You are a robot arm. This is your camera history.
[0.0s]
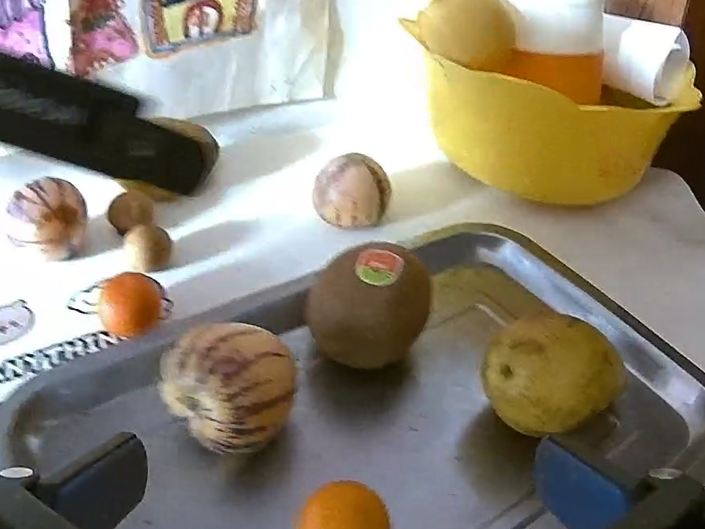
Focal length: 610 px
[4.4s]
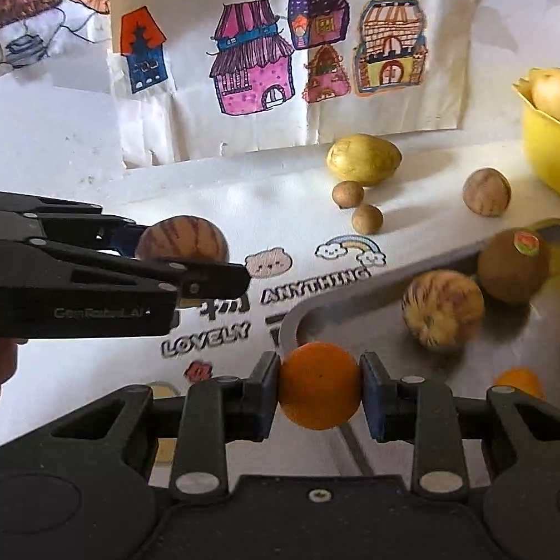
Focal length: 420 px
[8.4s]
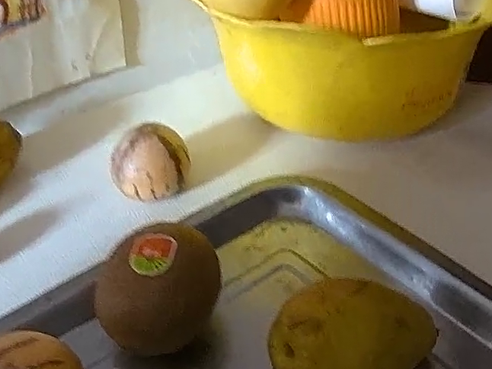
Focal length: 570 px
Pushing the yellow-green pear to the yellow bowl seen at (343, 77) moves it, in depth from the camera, farther
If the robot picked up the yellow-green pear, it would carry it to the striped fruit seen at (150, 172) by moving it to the left in the frame.
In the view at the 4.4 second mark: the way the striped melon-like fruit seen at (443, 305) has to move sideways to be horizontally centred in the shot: left.
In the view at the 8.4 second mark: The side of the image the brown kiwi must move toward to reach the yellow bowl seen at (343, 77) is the right.
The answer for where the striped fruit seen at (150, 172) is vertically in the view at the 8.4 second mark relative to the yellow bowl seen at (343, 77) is down.
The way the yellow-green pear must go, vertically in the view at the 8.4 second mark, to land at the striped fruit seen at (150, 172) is up.
